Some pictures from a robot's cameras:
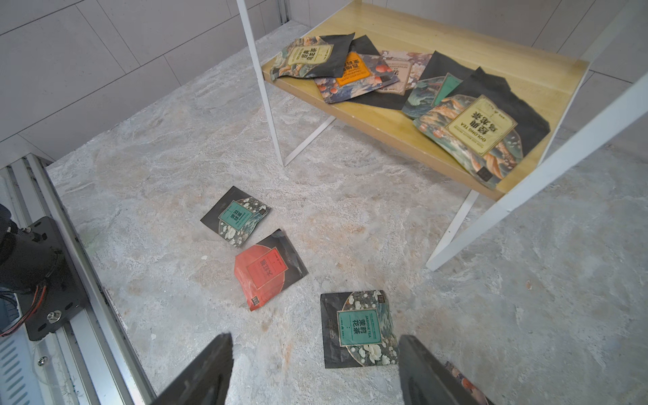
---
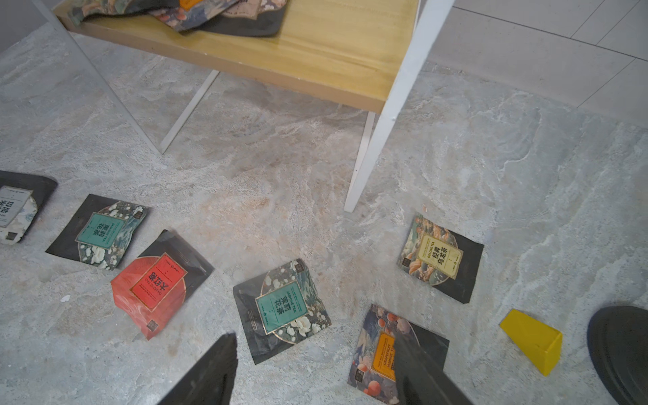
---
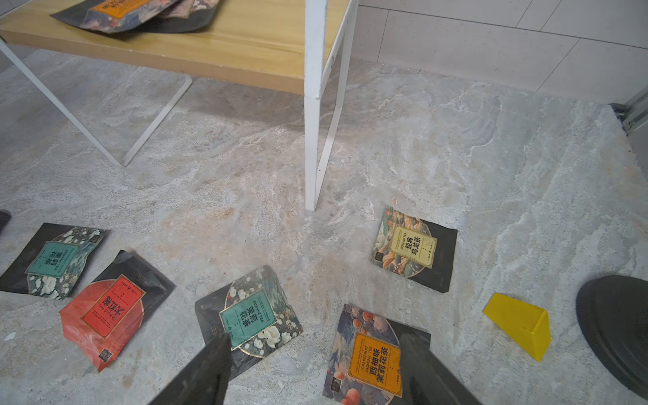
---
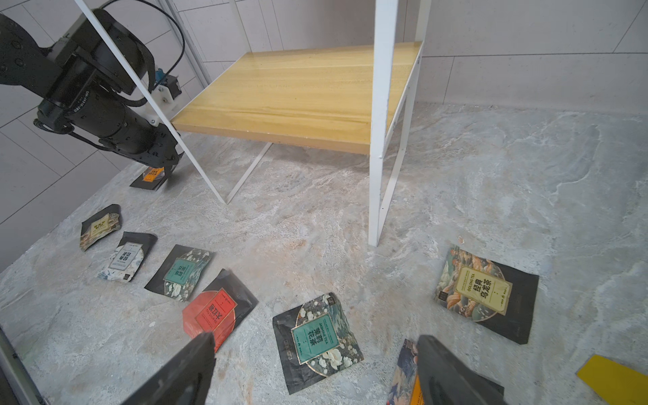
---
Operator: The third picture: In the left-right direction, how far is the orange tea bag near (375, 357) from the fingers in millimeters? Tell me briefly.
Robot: 59 millimetres right, approximately.
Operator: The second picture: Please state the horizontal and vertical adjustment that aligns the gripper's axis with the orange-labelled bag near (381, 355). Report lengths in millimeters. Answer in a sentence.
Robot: Jog 71 millimetres right and 143 millimetres down.
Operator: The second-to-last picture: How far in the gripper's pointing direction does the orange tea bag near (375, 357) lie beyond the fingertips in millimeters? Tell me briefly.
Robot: Close to 78 millimetres.
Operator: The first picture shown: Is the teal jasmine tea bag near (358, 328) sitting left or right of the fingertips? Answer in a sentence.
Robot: I'm going with right.
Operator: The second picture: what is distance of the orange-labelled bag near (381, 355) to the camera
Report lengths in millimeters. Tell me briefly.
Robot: Looks like 240 millimetres.
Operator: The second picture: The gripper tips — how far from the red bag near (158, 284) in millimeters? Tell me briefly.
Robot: Around 246 millimetres, I'd say.
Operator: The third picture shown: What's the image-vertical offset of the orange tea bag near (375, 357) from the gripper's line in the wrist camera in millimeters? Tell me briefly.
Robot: 126 millimetres down relative to the gripper axis.
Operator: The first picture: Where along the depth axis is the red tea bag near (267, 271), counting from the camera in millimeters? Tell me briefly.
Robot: 323 millimetres, roughly.
